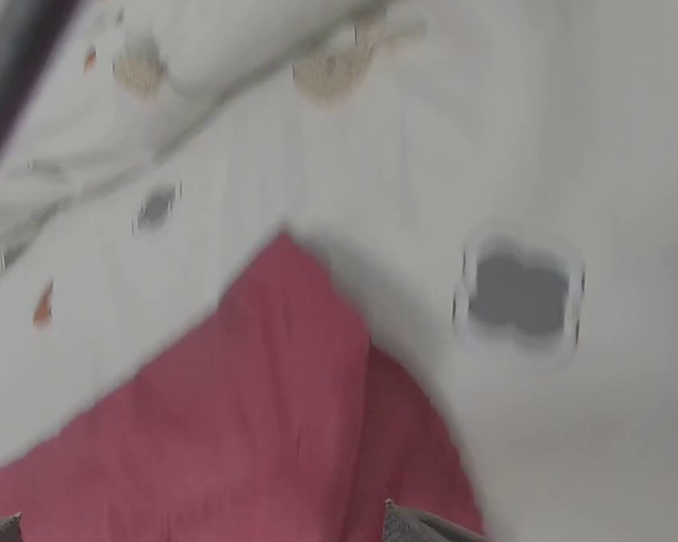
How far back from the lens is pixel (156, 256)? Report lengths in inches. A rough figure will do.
10 inches
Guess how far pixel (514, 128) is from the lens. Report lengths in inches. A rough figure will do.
7 inches
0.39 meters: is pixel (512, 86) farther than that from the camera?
No
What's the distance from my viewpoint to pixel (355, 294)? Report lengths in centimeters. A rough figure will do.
17 centimeters
